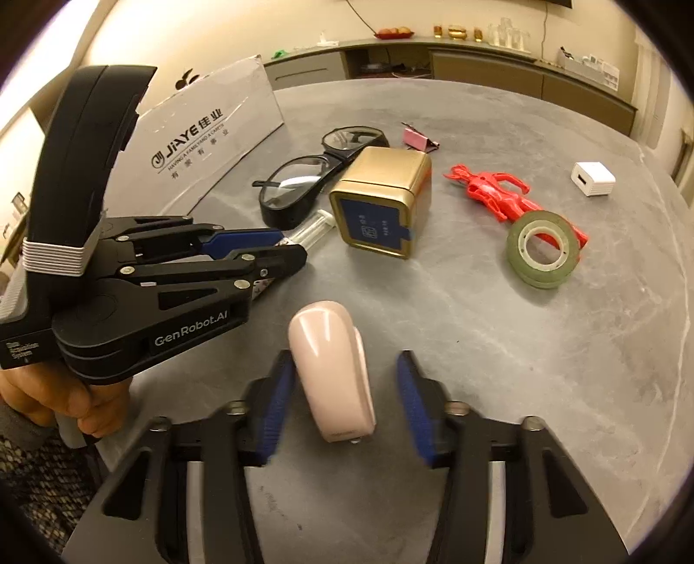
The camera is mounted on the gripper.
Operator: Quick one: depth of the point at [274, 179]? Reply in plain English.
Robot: I'd say 20.7 cm.
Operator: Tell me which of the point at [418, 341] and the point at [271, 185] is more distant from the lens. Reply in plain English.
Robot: The point at [271, 185], by depth.
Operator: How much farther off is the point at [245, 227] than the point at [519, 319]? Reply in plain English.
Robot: by 9.1 cm
